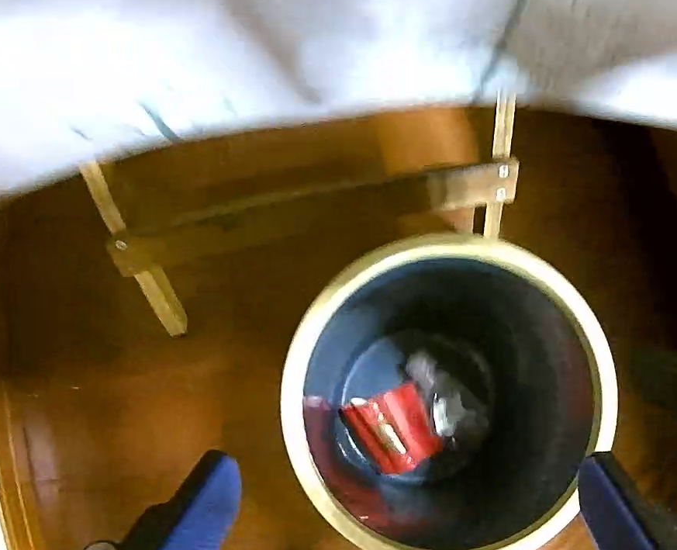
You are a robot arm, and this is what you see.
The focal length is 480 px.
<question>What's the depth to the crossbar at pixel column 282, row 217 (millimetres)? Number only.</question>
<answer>424</answer>
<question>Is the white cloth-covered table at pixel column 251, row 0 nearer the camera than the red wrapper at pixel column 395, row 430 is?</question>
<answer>yep</answer>
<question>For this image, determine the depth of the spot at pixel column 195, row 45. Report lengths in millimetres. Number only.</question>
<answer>86</answer>
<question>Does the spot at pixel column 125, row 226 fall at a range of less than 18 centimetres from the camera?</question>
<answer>nope</answer>
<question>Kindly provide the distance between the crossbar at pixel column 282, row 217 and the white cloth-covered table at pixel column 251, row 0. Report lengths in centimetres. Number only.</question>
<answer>35.0</answer>
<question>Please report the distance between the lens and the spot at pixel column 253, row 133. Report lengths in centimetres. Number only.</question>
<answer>62.8</answer>
